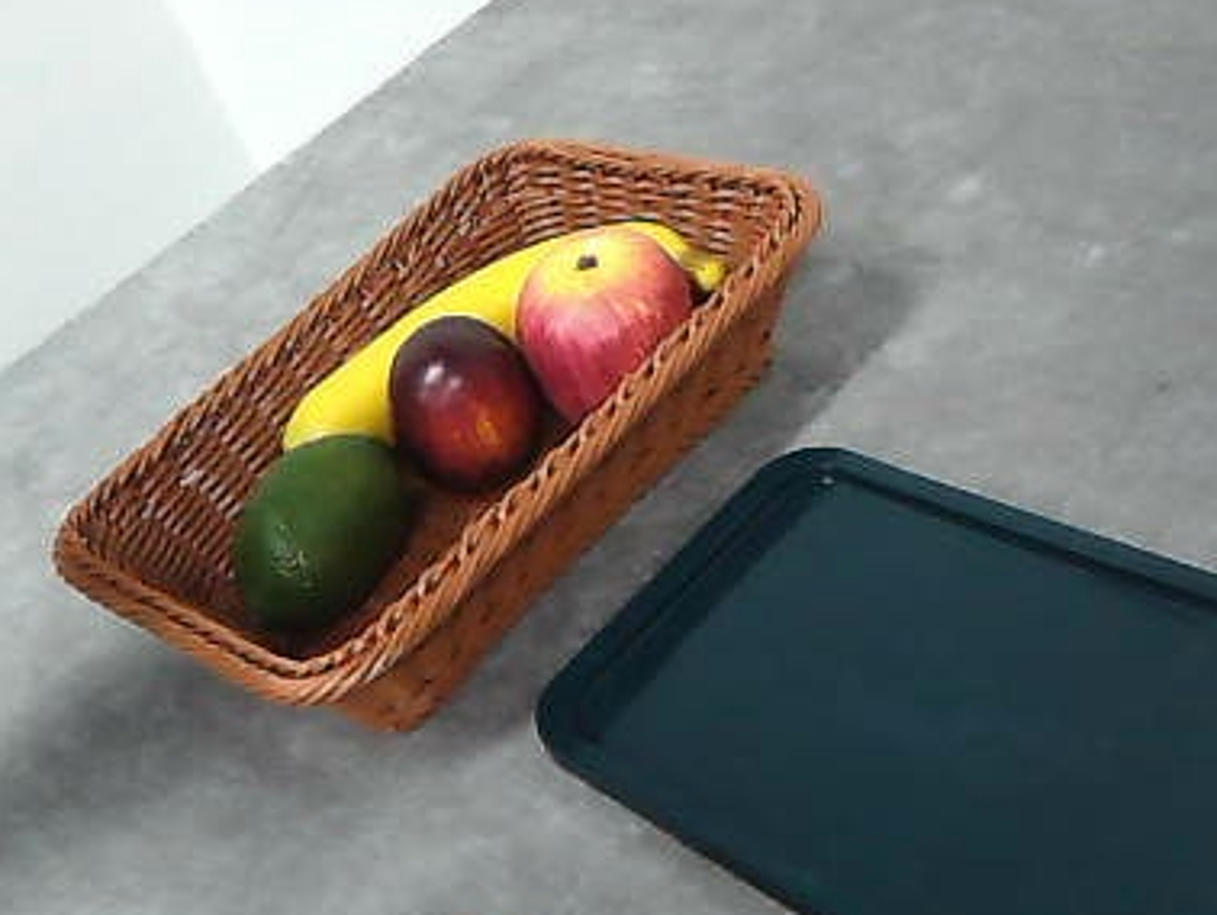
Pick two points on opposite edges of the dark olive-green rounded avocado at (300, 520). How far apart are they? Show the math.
Real span: about 6.0 cm
Endpoints: (254, 484), (378, 581)
Span in pixels = sqrt((378 - 254)^2 + (581 - 484)^2) = 157 px
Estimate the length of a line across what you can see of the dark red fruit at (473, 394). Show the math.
Real span: about 5.8 cm
Endpoints: (412, 457), (516, 352)
Span in pixels = sqrt((516 - 412)^2 + (457 - 352)^2) = 148 px
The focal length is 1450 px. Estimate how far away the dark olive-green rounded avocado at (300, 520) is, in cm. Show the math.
Distance from the camera = focal length * real span / span in pixels = 1450 * 6.0 / 157 = 55.4 cm
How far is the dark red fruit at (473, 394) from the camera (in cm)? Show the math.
Distance from the camera = focal length * real span / span in pixels = 1450 * 5.8 / 148 = 56.8 cm
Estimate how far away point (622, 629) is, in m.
0.52
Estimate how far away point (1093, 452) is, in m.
0.51
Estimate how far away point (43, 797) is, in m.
0.56
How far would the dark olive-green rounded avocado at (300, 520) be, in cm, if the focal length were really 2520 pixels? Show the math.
Distance from the camera = focal length * real span / span in pixels = 2520 * 6.0 / 157 = 96.3 cm
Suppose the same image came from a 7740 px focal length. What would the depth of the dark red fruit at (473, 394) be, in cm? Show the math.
Distance from the camera = focal length * real span / span in pixels = 7740 * 5.8 / 148 = 303.3 cm
